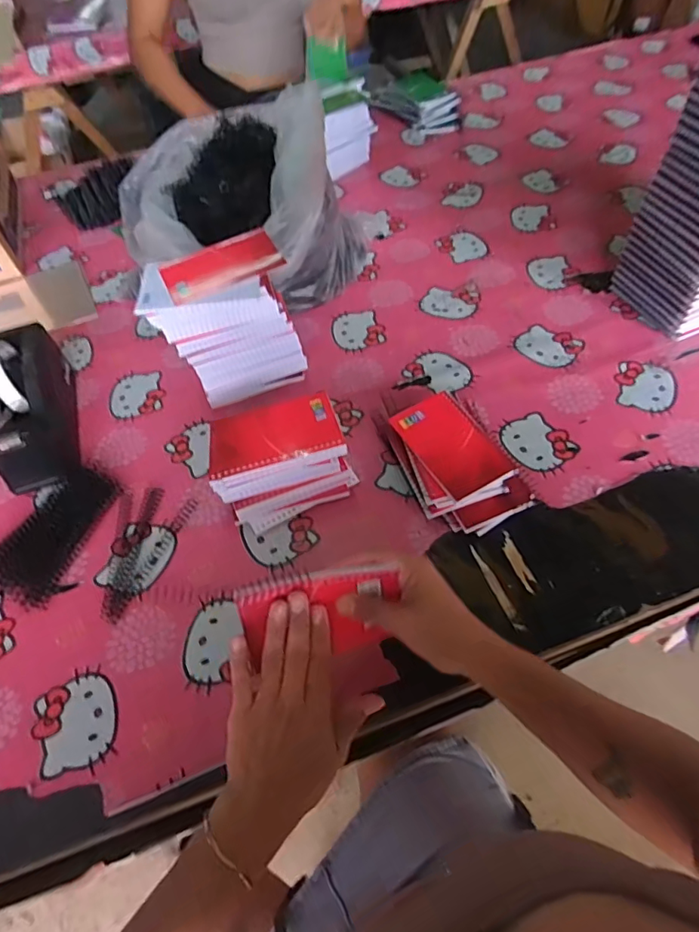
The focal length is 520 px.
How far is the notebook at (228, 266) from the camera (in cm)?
58.1
